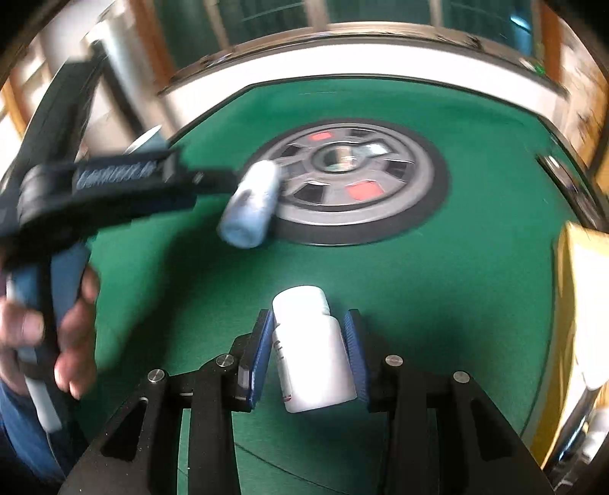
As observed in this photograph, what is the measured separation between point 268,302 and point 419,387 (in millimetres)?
110

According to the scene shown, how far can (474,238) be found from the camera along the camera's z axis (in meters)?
0.15

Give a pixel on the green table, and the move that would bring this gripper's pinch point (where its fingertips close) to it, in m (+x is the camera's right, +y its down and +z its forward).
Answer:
(456, 285), offset (0.098, -0.018, 0.001)

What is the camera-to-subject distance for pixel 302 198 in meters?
0.20

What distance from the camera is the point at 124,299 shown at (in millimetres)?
182

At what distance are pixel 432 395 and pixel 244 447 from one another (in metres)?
0.11

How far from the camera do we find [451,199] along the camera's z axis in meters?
0.17

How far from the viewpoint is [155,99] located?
1181 millimetres

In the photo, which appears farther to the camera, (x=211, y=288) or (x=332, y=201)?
(x=332, y=201)

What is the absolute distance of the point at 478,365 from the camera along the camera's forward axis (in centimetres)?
9.9

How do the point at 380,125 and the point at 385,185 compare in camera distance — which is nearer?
the point at 385,185

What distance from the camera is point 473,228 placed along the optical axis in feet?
0.50

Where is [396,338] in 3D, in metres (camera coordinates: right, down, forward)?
(0.052, 0.046, 0.122)

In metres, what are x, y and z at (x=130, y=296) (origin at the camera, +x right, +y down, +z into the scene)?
(-0.172, 0.038, 0.182)

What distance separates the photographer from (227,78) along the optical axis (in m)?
1.10

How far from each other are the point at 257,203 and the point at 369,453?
18.1 centimetres

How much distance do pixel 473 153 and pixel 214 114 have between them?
548 millimetres

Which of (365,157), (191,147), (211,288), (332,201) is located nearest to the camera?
(211,288)
